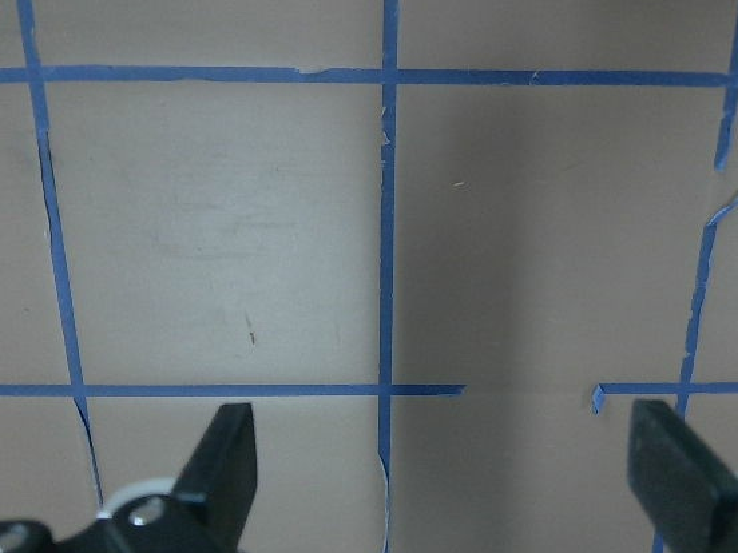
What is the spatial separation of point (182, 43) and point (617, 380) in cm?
40.5

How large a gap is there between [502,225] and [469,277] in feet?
0.15

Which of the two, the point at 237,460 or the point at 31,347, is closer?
the point at 237,460

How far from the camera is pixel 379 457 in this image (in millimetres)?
513

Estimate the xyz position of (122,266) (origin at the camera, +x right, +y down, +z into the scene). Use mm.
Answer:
(-179, -7, 464)

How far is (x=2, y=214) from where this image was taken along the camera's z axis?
453 millimetres

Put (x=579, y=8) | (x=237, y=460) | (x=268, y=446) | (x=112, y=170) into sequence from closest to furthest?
(x=237, y=460), (x=579, y=8), (x=112, y=170), (x=268, y=446)

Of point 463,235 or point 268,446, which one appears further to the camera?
point 268,446

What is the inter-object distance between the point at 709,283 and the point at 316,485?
0.35 meters

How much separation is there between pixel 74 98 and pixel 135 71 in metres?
0.05

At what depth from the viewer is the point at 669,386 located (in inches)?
19.33

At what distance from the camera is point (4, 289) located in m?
0.47

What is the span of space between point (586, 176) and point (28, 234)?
0.40m

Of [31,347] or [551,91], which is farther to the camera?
[31,347]

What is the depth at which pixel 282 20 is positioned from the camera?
1.350 feet

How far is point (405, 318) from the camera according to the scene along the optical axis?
1.560 feet

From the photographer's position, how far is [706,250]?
45.6 cm

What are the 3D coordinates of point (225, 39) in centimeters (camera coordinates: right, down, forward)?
(-9.5, -15.7, 41.5)

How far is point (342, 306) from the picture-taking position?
1.549ft

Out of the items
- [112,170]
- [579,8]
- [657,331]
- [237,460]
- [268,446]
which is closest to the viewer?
[237,460]

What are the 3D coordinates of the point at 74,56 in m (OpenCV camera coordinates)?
(-0.195, -0.146, 0.420)

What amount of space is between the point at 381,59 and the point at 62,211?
250 millimetres

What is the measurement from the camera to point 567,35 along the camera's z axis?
41.2 centimetres
